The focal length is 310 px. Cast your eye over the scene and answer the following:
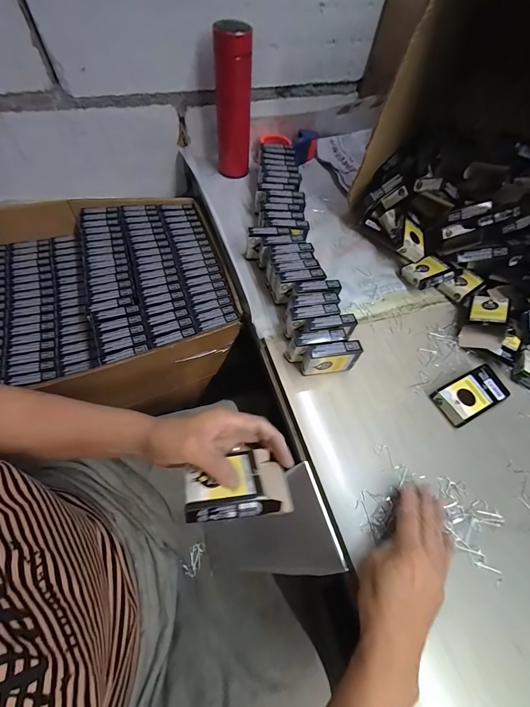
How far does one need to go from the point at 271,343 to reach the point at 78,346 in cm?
32.2

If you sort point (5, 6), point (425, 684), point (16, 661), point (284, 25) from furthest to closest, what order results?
point (284, 25)
point (5, 6)
point (425, 684)
point (16, 661)

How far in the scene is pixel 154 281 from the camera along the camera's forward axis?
52.6 centimetres

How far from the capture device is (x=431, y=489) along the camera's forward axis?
370mm

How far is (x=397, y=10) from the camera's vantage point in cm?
60.8

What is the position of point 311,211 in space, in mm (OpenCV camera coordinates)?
(96, -295, 642)

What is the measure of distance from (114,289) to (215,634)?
0.519 meters

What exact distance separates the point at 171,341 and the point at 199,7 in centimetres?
56.1

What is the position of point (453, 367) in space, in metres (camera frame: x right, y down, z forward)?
(0.288, 0.022, 0.473)

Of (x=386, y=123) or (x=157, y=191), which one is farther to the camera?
(x=157, y=191)

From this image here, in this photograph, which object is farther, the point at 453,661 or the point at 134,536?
the point at 134,536

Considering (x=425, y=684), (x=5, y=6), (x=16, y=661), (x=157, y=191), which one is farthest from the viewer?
(x=157, y=191)

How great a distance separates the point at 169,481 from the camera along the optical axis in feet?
1.540

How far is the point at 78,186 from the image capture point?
681 mm

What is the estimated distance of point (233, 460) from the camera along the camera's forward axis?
0.310m

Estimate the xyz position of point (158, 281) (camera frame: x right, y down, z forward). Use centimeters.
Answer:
(-18.1, -12.2, 52.6)

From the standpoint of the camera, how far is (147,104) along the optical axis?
1.940 feet

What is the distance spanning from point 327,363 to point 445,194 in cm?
37.2

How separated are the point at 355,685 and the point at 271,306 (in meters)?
0.430

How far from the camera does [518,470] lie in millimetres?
402

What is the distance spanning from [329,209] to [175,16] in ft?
1.332

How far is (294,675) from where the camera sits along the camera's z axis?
36.3 centimetres
